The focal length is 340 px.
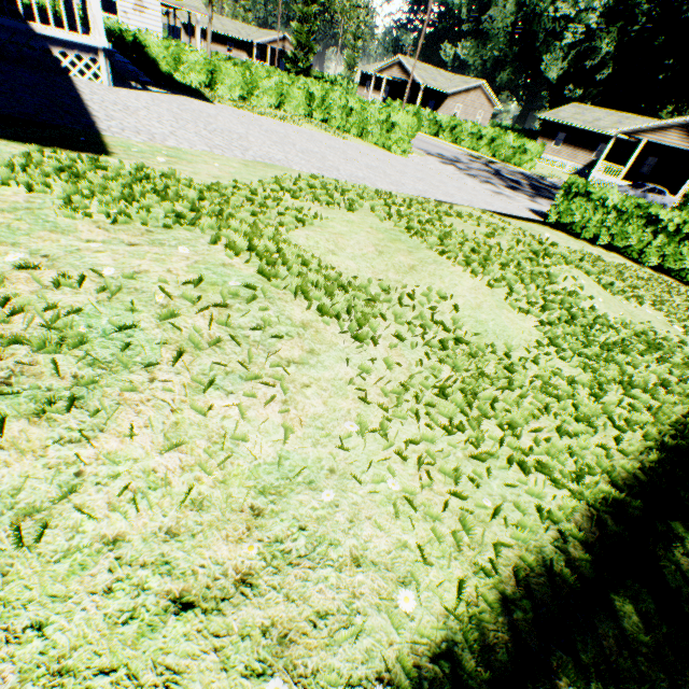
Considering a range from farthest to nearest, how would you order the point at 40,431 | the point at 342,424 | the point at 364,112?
the point at 364,112 > the point at 342,424 > the point at 40,431

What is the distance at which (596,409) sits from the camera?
9.75 ft

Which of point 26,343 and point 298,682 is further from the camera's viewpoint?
point 26,343

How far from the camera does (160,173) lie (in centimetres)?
418

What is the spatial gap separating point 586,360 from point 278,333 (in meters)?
3.46

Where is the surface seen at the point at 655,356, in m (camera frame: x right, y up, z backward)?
(4.05, -0.16, -4.50)

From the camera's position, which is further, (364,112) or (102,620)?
(364,112)

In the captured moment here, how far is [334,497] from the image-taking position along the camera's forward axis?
1846 millimetres

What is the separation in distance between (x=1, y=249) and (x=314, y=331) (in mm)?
2109

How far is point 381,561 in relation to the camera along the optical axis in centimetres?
166

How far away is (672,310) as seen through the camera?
735 cm

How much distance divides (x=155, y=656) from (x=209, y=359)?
134 centimetres

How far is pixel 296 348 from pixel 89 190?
8.45 feet

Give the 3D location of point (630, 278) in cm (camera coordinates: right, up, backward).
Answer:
(863, 200, -1040)

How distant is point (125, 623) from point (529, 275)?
482 centimetres

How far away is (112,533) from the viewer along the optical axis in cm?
149

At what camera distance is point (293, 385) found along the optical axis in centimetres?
223

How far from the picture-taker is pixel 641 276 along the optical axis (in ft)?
35.3

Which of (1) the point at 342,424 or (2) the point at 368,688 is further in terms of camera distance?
(1) the point at 342,424

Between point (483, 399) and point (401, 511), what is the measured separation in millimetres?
1349

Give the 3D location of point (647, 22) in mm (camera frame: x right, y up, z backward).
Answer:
(35847, 38139, -40750)

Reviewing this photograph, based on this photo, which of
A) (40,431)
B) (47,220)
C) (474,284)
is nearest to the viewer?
(40,431)

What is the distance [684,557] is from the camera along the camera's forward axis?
6.68 ft
